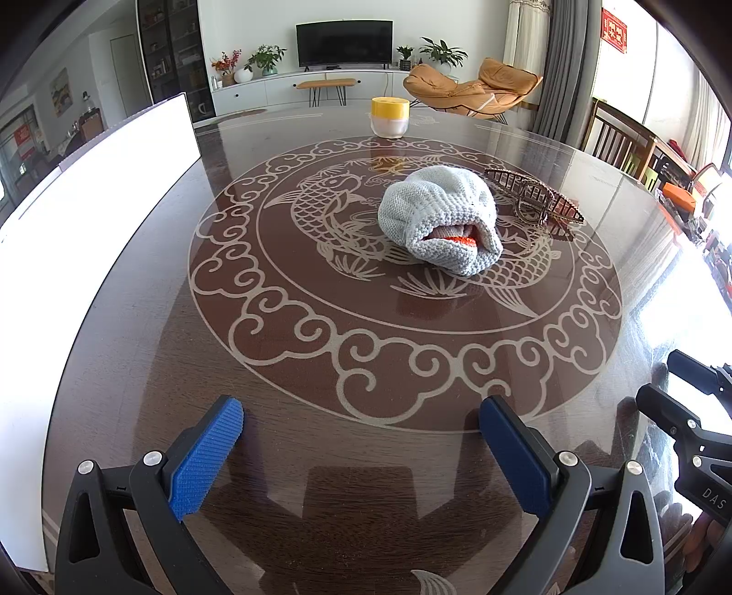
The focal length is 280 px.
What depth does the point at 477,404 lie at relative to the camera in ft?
0.376

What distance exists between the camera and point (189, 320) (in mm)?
142

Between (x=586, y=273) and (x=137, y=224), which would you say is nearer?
(x=586, y=273)

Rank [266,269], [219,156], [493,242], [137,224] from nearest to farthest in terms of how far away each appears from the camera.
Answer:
[493,242] < [266,269] < [137,224] < [219,156]

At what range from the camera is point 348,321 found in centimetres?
14.1

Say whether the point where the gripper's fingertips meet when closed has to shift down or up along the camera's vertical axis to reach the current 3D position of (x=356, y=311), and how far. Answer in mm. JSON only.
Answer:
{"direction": "up", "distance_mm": 38}

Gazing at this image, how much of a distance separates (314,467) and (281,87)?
2997mm

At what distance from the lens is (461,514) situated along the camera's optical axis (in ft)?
0.286

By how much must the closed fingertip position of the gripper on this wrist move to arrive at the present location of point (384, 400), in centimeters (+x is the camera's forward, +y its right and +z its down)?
(-1.3, 1.1, 0.1)

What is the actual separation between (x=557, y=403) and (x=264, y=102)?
309.4 cm

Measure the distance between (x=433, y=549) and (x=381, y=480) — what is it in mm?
38

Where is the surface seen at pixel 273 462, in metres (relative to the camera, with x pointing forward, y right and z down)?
(0.101, -0.035, 0.059)

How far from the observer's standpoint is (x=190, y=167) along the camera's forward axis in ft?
0.918

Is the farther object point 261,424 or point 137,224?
point 137,224

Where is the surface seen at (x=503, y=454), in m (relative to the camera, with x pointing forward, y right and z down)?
(0.084, 0.052, 0.049)

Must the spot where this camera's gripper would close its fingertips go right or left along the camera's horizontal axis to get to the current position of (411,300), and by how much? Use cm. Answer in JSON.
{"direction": "right", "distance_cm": 2.8}

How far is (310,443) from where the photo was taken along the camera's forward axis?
106mm

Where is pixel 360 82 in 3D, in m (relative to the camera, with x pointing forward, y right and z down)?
(1.898, 0.016, -2.140)

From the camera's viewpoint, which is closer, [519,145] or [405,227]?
[405,227]

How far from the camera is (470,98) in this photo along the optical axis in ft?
3.750

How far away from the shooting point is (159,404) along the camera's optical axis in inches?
4.43

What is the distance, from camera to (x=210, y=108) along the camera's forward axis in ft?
6.795

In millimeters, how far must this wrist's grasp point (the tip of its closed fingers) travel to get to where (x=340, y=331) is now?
30

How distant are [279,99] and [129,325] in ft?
9.570

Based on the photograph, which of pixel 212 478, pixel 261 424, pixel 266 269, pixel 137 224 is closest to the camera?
pixel 212 478

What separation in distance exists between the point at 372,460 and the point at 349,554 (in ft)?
0.137

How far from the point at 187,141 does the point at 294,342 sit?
326 millimetres
